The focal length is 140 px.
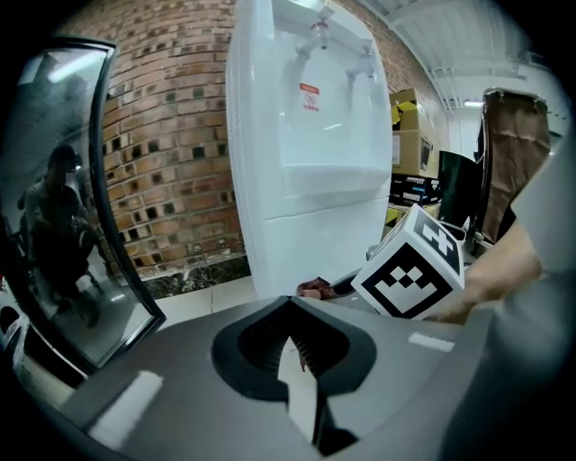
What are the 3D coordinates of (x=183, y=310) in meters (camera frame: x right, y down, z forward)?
(-0.425, 0.330, 0.428)

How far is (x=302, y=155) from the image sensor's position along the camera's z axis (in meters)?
0.17

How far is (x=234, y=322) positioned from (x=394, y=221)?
67.8 centimetres

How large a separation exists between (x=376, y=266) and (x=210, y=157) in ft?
1.83

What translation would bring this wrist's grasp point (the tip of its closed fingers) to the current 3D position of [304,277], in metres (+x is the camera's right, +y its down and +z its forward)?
(0.020, 0.023, 0.098)

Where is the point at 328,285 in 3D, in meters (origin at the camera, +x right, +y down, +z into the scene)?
(0.069, 0.094, 0.212)

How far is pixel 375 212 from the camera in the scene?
0.25 meters

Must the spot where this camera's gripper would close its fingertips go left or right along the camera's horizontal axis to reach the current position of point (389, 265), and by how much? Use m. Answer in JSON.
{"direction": "right", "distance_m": 0.065}

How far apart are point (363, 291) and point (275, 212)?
11.7cm

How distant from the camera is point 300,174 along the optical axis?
0.14 meters

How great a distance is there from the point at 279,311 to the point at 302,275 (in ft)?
0.40

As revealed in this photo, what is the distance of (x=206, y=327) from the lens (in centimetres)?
5.7

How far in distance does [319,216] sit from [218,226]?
18.17 inches

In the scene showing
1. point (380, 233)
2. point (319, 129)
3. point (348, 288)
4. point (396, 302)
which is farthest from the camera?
point (380, 233)

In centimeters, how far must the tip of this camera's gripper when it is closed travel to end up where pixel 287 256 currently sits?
7.2

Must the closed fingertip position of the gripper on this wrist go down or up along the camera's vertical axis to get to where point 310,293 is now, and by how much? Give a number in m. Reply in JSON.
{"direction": "down", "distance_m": 0.043}

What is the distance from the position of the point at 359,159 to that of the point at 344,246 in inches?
6.52

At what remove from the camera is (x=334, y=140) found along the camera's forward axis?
188 millimetres

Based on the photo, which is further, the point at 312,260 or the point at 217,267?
the point at 217,267

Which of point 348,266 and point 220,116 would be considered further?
point 220,116

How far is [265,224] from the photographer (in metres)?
0.15

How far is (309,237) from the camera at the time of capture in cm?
18.4

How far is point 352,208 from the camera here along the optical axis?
8.20 inches

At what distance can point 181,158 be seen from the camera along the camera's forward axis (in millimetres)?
376

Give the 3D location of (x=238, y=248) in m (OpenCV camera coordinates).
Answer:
(-0.212, 0.080, 0.580)

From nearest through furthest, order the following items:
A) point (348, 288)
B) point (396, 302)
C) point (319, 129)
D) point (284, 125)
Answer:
point (396, 302)
point (284, 125)
point (319, 129)
point (348, 288)

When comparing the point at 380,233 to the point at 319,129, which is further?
the point at 380,233
